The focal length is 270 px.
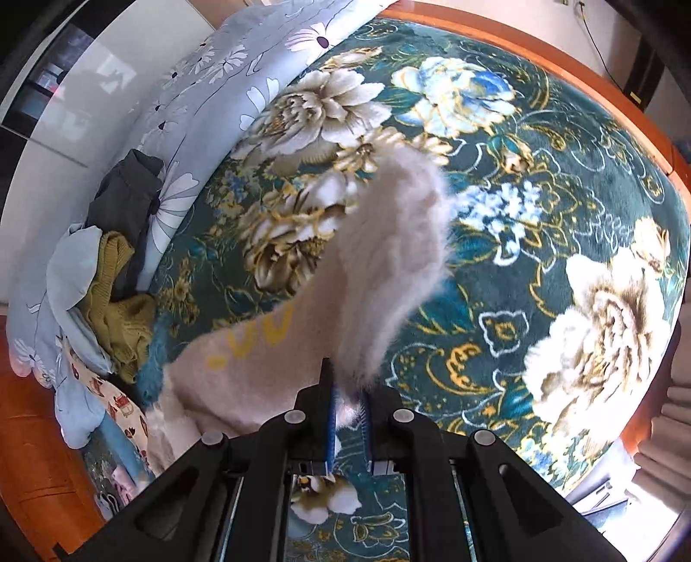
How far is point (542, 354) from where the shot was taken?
7.24 inches

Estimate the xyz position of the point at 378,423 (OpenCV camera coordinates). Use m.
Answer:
(0.011, 0.042, 0.080)

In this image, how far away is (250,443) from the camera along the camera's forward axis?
2.76 inches

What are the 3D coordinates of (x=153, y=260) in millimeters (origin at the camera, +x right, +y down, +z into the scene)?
(-327, -58, 369)

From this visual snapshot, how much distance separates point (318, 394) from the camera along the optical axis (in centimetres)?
9.5

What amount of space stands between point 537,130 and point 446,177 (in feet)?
0.477

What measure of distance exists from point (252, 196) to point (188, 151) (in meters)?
0.178

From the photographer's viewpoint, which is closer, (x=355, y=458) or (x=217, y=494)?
(x=217, y=494)

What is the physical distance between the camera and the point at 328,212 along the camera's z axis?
0.271m

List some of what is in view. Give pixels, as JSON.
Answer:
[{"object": "beige sweater", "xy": [379, 268]}]

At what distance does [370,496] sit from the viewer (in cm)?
21.2

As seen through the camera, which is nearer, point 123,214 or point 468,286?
point 468,286

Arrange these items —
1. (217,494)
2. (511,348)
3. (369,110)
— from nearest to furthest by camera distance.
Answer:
(217,494)
(511,348)
(369,110)

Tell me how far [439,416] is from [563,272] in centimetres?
17.9

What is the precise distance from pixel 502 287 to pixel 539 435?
14.8cm

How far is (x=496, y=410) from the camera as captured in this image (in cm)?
19.2

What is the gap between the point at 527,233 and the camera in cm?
20.4

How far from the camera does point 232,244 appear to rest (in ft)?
1.050
